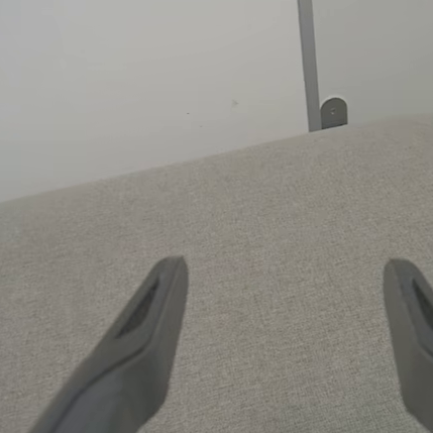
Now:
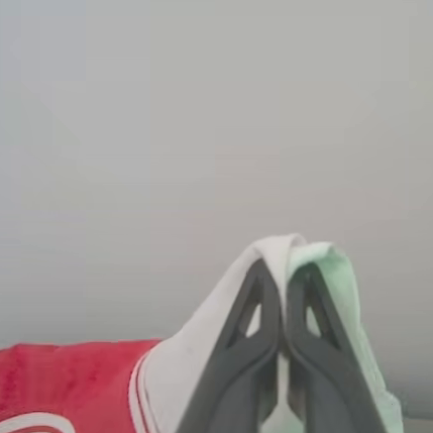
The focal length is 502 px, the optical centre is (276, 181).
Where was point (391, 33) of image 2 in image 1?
out of view
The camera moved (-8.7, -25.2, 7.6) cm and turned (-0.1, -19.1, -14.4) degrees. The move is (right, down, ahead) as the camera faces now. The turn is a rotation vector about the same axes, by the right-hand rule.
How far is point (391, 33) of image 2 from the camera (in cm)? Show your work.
Match in image 1: out of view, so can't triangulate
Depth by eye ≈ 36.5 cm
